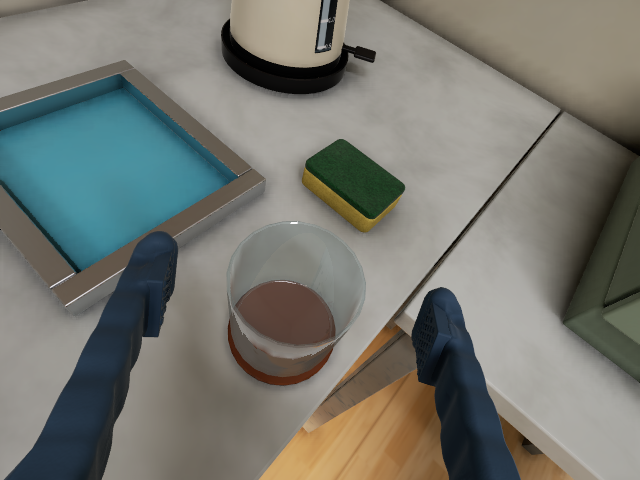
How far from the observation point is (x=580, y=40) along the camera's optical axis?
1.774ft

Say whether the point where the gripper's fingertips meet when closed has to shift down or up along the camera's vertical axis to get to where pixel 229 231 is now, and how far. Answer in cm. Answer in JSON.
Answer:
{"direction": "up", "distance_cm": 3.2}

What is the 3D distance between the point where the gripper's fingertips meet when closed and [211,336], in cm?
14.4

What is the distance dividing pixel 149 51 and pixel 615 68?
0.670 metres

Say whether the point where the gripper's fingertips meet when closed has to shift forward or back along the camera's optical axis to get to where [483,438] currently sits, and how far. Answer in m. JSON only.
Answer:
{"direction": "back", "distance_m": 0.078}

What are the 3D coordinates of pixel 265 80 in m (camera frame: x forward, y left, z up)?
(0.461, 0.071, 0.207)

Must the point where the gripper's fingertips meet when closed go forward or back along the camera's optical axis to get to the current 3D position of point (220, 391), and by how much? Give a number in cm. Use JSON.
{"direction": "forward", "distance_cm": 8.9}

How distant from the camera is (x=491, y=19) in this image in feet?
1.969

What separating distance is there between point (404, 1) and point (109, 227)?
26.26 inches

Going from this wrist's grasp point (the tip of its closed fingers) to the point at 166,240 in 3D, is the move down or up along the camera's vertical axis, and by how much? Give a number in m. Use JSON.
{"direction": "up", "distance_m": 0.024}

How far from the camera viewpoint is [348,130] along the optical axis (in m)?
0.459

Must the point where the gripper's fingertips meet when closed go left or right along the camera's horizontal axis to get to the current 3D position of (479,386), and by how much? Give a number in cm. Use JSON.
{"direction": "right", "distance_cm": 6.2}

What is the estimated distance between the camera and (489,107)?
0.559m

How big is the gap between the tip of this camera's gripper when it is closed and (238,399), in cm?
13.9

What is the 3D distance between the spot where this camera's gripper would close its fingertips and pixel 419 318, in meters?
0.059

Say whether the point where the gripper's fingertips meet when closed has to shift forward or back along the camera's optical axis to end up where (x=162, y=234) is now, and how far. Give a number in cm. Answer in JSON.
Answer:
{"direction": "back", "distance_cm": 2.1}

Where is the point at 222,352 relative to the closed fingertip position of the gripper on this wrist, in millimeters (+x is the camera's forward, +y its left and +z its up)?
(104, 67, -64)

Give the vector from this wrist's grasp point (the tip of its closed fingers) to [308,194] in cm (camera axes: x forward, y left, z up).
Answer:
(21.1, 0.3, 7.4)

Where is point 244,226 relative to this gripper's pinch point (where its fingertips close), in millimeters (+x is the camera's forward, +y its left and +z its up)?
(172, 65, 37)

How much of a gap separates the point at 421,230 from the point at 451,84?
0.320m
